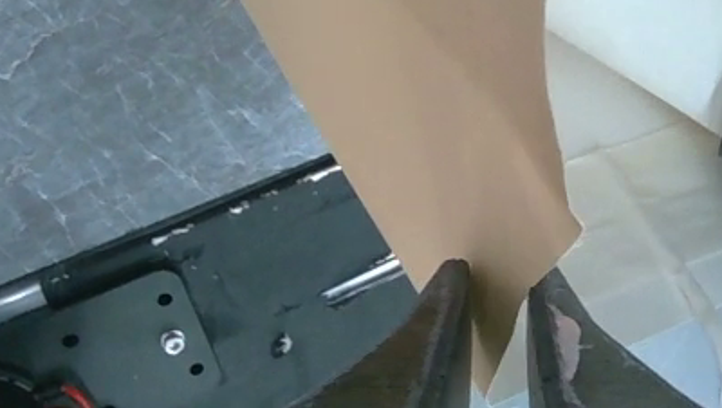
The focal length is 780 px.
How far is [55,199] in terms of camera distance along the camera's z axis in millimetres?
347

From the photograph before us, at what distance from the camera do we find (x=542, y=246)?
0.378 ft

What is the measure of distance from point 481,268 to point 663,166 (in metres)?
0.098

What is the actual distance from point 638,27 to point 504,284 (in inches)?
2.97

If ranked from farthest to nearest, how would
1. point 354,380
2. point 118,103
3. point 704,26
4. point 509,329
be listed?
1. point 118,103
2. point 704,26
3. point 509,329
4. point 354,380

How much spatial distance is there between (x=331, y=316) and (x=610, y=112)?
230mm

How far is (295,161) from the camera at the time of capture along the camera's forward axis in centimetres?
38.0

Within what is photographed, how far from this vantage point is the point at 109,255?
0.364 m

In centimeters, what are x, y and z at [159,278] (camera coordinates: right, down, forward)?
(-8.6, 3.3, 36.9)

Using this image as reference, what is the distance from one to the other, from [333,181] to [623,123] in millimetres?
197

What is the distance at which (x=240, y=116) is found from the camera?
0.363 metres

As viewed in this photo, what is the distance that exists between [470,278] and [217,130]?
0.247 m

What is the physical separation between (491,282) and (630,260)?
7.8cm

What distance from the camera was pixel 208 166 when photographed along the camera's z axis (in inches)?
14.41

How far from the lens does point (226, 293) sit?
38.7 cm

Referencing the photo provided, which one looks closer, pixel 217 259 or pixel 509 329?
pixel 509 329

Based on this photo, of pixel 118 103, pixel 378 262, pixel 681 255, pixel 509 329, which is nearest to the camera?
pixel 509 329

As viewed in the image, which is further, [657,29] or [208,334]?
[208,334]

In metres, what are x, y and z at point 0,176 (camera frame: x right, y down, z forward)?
(-0.139, -0.012, 0.337)

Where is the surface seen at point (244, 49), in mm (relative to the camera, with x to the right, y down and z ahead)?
(-49, -68, 354)

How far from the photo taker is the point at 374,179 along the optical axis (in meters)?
0.171

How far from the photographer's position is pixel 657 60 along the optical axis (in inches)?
6.65

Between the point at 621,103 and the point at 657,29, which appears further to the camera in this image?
the point at 621,103
